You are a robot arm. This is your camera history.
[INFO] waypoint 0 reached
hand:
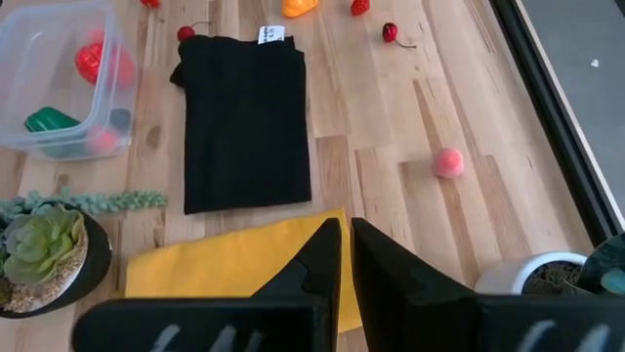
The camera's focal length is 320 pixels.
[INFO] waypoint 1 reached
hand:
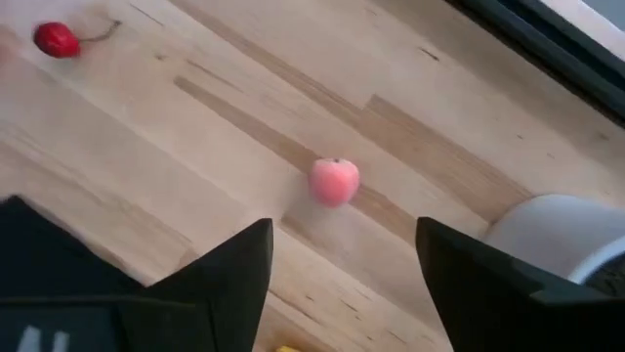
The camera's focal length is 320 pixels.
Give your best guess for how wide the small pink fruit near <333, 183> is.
roughly 32 mm
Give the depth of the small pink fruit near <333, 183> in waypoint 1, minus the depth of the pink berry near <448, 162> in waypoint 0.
-143 mm
